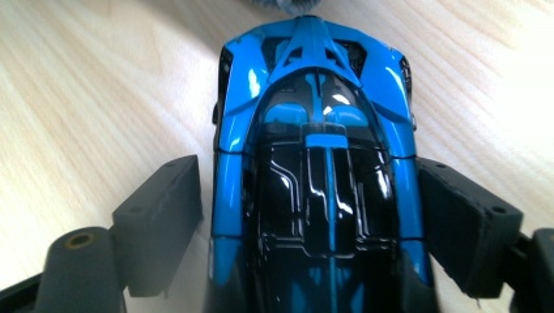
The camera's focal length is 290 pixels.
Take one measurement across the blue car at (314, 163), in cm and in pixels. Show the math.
Actual size: about 5.5 cm
Endpoints: (214, 163), (414, 163)
Size in the image = 414 - 214 = 200 px
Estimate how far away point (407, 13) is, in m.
0.137
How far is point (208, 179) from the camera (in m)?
0.106
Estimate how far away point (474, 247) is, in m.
0.062
